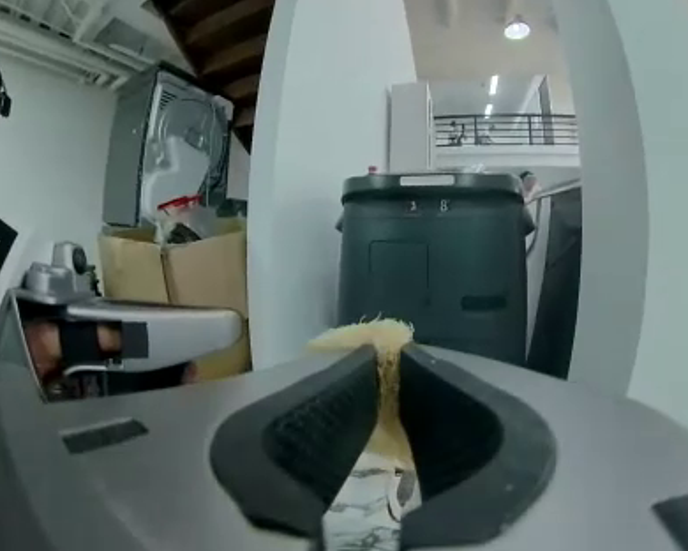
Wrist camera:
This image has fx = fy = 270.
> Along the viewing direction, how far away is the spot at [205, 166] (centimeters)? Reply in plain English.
Estimated at 139.0 centimeters.
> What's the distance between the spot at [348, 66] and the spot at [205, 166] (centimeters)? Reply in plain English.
I get 96.8 centimeters.
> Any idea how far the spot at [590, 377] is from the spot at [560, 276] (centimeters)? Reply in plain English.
Just about 48.7 centimeters.
